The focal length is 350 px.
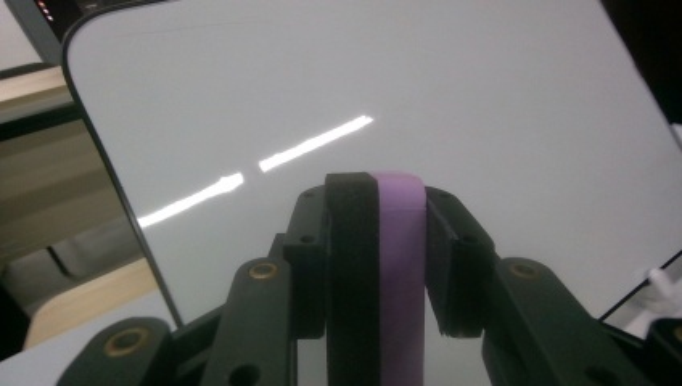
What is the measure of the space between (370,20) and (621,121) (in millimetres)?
218

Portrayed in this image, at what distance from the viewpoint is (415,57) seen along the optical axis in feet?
0.77

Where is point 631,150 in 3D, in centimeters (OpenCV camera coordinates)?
(23.0, -3.3, 27.2)

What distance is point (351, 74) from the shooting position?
21.9 cm

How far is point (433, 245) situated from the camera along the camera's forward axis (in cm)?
8.8

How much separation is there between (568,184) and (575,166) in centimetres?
1.7

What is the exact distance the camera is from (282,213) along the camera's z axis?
18.9 centimetres

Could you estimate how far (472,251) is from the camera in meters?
0.07

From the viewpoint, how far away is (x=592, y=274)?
0.23 meters

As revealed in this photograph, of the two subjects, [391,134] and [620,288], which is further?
[620,288]

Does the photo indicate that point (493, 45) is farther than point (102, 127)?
Yes

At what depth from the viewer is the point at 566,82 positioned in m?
0.27

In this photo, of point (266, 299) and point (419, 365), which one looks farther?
point (419, 365)

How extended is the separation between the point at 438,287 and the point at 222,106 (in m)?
0.16

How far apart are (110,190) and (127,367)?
1374 mm

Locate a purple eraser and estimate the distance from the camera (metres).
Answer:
(399, 266), 0.093 metres

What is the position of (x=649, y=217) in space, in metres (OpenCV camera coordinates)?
(0.234, 0.019, 0.261)

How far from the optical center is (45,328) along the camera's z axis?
34.8 centimetres
